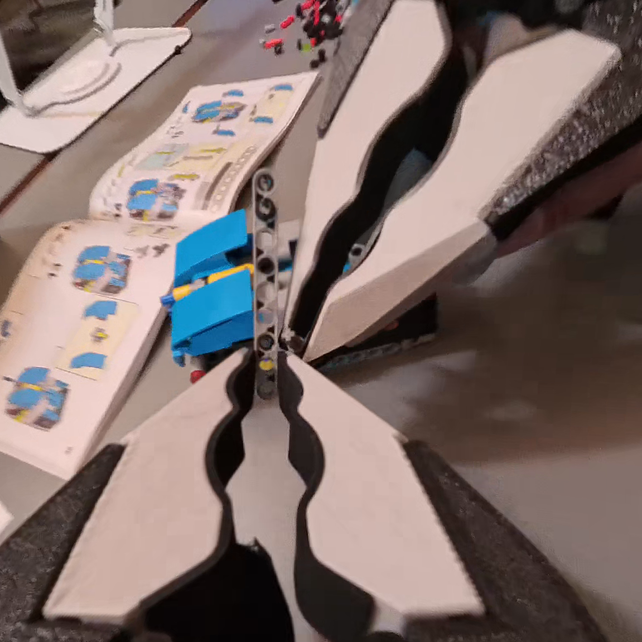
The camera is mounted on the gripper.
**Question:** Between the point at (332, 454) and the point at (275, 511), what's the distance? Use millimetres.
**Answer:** Approx. 109 mm.

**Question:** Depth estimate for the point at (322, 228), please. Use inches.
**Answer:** Approx. 5.6 in.

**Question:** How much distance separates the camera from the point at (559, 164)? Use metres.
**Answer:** Approx. 0.113 m.

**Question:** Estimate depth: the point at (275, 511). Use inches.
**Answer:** Approx. 7.1 in.

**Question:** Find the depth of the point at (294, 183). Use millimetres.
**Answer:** Approx. 328 mm.

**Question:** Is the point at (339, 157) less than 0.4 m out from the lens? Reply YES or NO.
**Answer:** YES.

